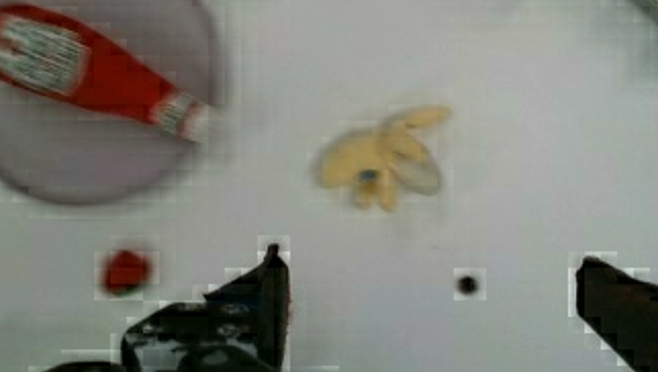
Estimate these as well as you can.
> Say how far the point @ (381, 164) is from the point at (509, 5).
19.9 cm
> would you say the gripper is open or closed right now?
wide open
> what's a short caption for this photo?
toy-like items on a white table
> At what distance from the camera does the point at (509, 5) appear?
61.2 cm
> In this image, is the point @ (381, 164) over 20 cm away from the camera?
yep
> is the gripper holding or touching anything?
no, it doesn't look like it's holding anything.
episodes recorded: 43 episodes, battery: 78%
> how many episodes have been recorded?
43 episodes have been recorded.
